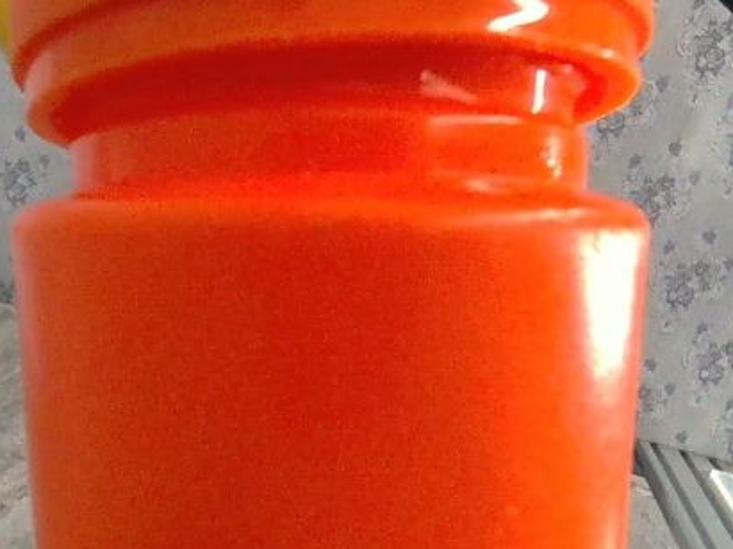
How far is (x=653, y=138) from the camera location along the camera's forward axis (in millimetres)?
624

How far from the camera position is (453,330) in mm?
47

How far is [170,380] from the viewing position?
0.046 meters

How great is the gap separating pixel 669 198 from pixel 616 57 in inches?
24.90

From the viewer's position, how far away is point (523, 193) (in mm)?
52

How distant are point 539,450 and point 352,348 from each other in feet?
0.051

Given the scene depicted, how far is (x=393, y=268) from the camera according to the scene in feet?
0.150

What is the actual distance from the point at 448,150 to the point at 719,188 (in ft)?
2.157

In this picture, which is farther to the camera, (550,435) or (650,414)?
(650,414)

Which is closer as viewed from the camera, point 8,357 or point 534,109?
point 534,109

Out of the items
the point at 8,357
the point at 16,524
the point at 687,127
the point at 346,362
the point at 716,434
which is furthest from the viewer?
the point at 716,434

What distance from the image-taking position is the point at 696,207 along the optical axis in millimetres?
639

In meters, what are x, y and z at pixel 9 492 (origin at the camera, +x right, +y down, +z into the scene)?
(-0.222, 0.136, 0.411)

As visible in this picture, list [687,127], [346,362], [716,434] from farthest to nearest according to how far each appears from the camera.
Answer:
[716,434] > [687,127] > [346,362]

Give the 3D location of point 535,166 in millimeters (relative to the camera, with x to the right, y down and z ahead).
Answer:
(13, -8, 54)

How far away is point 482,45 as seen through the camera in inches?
1.97

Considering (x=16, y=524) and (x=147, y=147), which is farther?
(x=16, y=524)

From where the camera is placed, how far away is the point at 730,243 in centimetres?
64.6

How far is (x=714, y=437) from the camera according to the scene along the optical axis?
0.700 m

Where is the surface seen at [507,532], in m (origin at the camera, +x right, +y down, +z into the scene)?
(0.010, 0.018, 0.049)

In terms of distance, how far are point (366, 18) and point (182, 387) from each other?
27 millimetres
